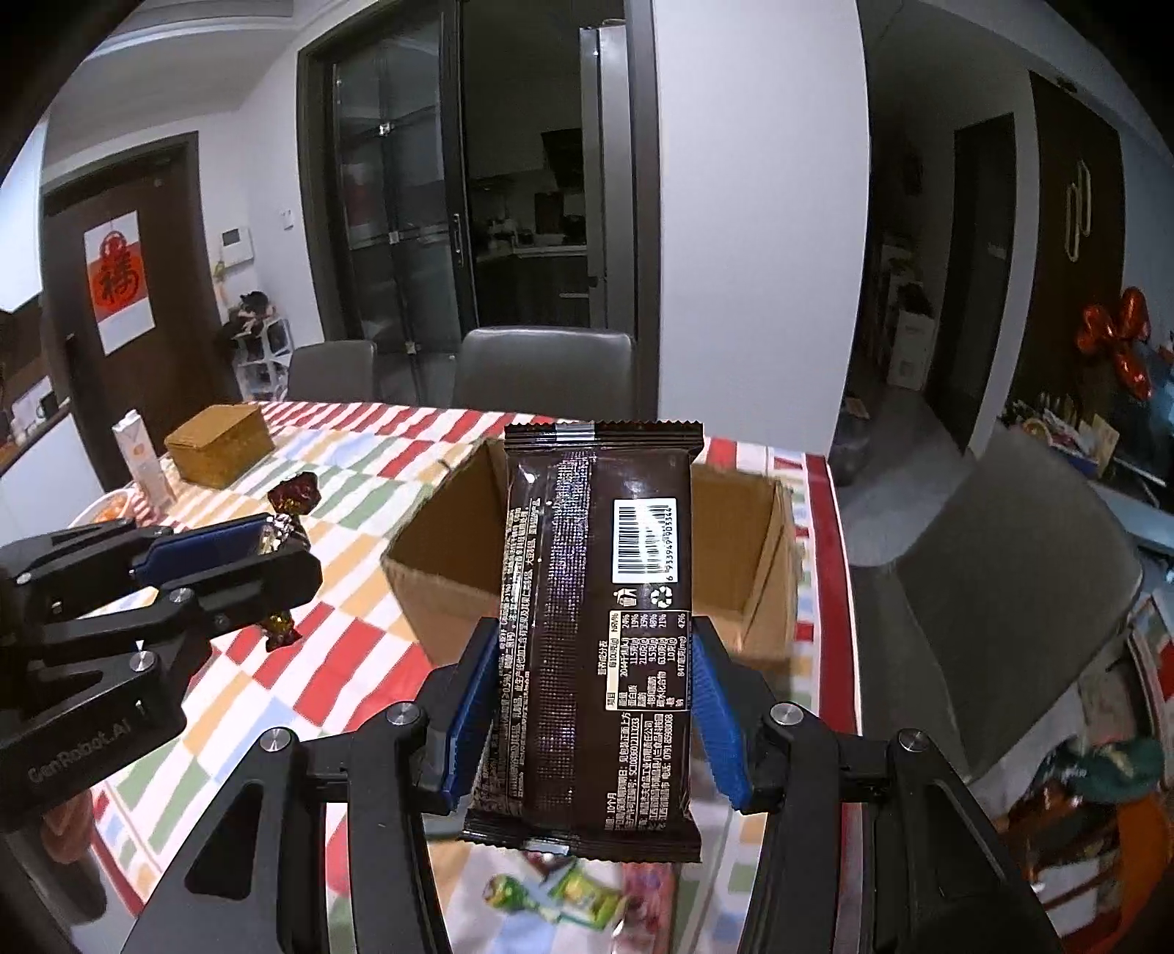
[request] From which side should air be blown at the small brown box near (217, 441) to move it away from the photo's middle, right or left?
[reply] right
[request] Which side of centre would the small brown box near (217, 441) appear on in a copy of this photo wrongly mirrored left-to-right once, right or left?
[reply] right
